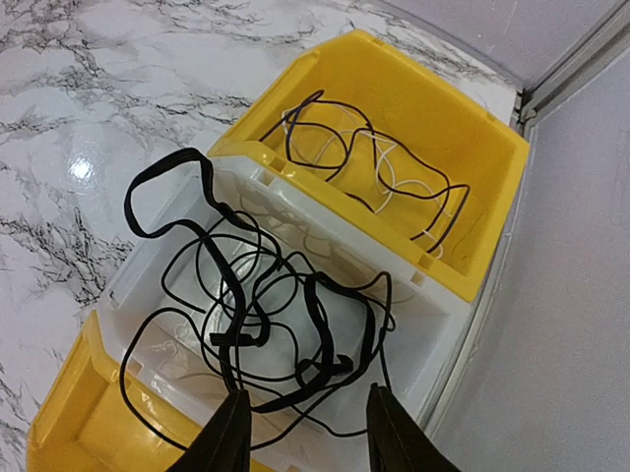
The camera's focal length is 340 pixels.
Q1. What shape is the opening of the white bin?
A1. The opening of the white bin is roughly rectangular.

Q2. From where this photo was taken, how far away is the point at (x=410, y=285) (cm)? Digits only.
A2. 15.8

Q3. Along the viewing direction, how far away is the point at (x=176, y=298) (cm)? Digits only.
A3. 21.6

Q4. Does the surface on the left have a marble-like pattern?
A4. Yes, it does.

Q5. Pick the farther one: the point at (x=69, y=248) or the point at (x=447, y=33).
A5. point at (x=447, y=33)

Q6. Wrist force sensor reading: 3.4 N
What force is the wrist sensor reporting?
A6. The wrist sensor is reporting a force of 3.4 N.

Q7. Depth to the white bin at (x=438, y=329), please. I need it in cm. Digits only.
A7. 15.6

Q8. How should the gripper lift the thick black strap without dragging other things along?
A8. Grip the raised loop that sticks up over the bin's edge and lift slowly, so any tangled cords can slip free.

